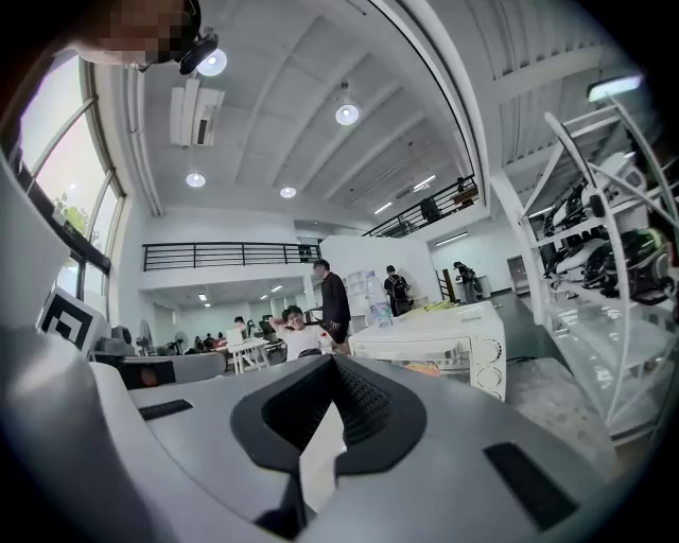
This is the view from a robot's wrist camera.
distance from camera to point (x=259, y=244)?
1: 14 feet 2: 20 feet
1
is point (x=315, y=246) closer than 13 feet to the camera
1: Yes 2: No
2
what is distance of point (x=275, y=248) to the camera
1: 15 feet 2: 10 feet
1
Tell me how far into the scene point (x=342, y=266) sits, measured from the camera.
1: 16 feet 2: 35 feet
1
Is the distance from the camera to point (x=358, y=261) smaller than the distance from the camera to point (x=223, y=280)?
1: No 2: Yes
1
